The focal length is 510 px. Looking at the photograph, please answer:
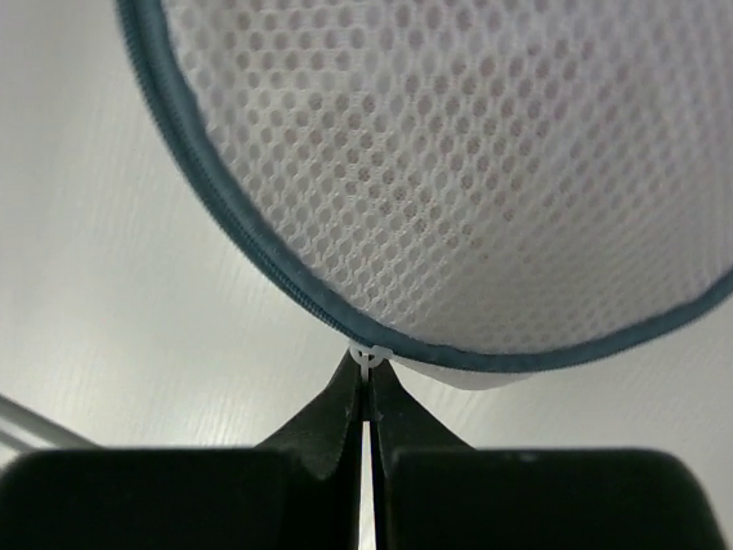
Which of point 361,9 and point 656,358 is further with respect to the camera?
point 656,358

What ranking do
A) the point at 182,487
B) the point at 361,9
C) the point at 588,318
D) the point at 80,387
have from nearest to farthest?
the point at 182,487
the point at 361,9
the point at 588,318
the point at 80,387

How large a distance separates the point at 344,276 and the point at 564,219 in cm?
4.7

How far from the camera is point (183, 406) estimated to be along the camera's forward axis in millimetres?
270

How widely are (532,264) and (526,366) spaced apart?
0.03 metres

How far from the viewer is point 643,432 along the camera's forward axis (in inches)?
8.57

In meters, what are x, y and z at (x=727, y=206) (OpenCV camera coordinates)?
(0.078, -0.015, 0.108)

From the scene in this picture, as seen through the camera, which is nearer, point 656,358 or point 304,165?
point 304,165

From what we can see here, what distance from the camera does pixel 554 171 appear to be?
3.85 inches

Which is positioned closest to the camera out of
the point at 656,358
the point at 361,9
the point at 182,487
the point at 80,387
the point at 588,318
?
the point at 182,487

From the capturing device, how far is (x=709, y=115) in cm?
9.8

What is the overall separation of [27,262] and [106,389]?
0.262 ft

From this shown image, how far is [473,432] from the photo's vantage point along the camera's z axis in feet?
0.78

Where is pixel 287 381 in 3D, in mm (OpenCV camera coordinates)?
(-39, 54, 251)

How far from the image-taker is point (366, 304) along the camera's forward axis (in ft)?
0.36

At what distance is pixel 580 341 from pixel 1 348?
1.025ft

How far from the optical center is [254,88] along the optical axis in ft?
0.30

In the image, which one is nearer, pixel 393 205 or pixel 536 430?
pixel 393 205

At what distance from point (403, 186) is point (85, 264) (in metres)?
0.22

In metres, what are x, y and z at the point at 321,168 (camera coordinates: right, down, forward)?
(-0.009, -0.021, 0.098)

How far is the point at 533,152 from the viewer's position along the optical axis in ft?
0.31

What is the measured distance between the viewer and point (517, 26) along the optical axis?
0.288ft

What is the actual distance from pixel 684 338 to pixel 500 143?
0.520ft
